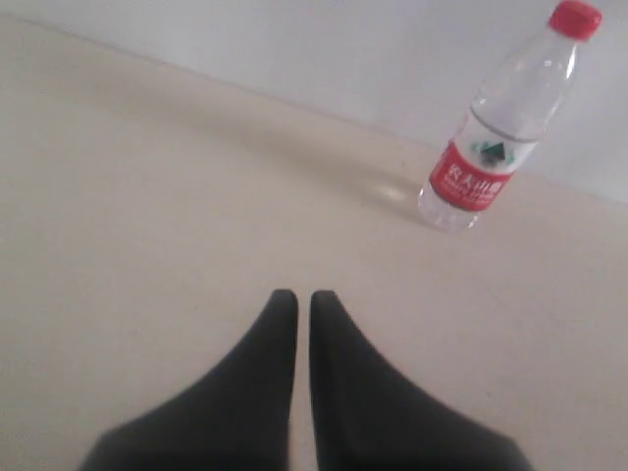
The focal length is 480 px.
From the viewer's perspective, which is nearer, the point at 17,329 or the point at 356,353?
the point at 356,353

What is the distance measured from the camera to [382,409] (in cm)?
6.4

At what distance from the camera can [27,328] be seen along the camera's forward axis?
0.334 metres

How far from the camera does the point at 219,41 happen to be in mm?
577

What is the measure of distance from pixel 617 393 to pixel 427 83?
0.363 meters

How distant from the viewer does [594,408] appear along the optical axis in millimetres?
400

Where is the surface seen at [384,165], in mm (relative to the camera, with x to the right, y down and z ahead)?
(86, -58, 576)

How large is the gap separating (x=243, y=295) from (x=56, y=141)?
245 millimetres

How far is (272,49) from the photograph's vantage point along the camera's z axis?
572mm

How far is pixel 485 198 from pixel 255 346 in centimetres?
43.8

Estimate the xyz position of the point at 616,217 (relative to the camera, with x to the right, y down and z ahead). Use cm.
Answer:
(38.4, 0.5, 61.6)

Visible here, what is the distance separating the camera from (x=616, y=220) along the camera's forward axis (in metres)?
0.612

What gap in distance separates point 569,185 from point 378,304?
36.0cm

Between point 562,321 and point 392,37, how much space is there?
34.0cm

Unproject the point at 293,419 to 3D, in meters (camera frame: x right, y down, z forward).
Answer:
(-0.003, 0.038, 0.089)

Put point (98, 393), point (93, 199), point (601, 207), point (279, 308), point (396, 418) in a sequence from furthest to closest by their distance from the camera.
point (601, 207), point (93, 199), point (98, 393), point (279, 308), point (396, 418)

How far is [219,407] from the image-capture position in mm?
65

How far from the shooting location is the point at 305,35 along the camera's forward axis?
0.553 meters

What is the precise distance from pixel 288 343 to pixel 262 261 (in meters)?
0.341

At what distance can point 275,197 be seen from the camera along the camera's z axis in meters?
0.489

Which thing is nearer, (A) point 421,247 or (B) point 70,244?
(B) point 70,244

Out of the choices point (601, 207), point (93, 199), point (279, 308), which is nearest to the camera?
point (279, 308)

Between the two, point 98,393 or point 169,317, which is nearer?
point 98,393
